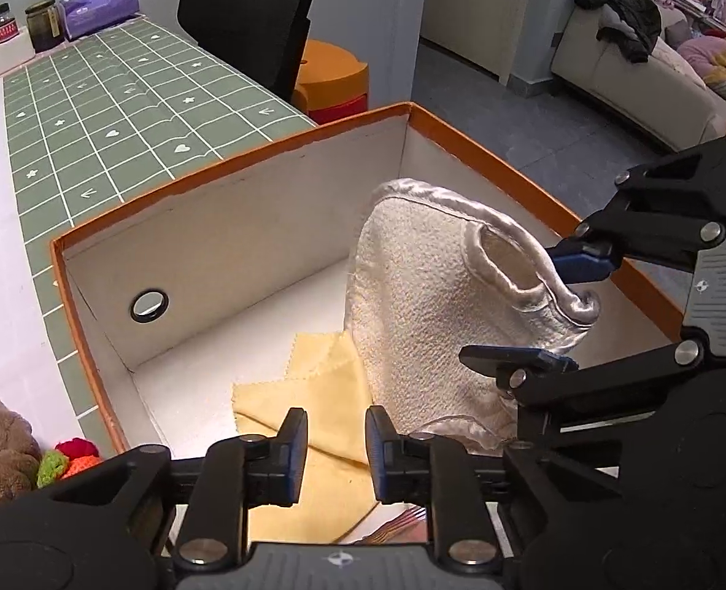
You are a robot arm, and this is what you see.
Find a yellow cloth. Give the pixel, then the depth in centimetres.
(304, 390), 25.3 centimeters
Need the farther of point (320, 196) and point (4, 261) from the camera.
point (4, 261)
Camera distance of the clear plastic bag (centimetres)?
not in the image
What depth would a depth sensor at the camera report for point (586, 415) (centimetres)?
12.0 centimeters
